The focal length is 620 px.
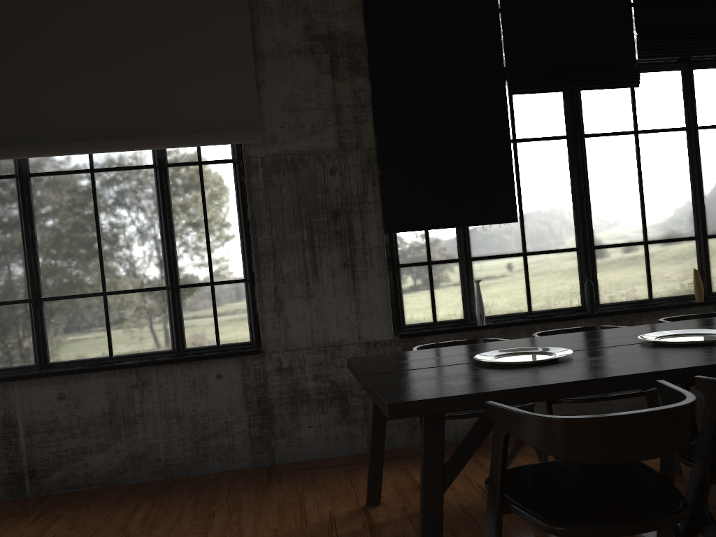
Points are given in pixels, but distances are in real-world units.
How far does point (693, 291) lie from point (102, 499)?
552cm

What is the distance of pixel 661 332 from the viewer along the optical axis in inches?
148

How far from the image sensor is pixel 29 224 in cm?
512

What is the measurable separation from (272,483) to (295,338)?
3.96ft

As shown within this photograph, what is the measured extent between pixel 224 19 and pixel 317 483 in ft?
12.6

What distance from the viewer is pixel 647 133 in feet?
19.0

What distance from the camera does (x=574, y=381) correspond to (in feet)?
8.69

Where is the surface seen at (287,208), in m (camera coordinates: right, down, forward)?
(-0.61, -0.68, 5.30)

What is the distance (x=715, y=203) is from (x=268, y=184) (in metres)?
4.21

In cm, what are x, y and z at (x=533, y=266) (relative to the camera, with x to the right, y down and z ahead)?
(161, -21, 568)

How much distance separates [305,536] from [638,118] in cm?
473

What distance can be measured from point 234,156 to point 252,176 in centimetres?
26

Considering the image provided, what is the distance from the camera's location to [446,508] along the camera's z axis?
397 centimetres

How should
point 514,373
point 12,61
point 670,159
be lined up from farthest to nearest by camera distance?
point 670,159 > point 12,61 > point 514,373

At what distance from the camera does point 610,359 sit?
123 inches

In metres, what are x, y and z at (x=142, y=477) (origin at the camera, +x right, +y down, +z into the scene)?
(-1.79, 1.57, 5.17)

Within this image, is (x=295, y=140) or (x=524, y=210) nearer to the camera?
(x=295, y=140)

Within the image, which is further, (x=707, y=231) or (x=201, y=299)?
(x=707, y=231)

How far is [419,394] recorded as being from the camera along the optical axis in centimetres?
269

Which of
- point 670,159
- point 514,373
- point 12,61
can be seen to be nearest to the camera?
point 514,373

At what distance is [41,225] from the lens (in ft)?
16.9

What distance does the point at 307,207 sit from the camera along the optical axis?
5.32 metres

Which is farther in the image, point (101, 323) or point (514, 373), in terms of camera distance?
point (101, 323)
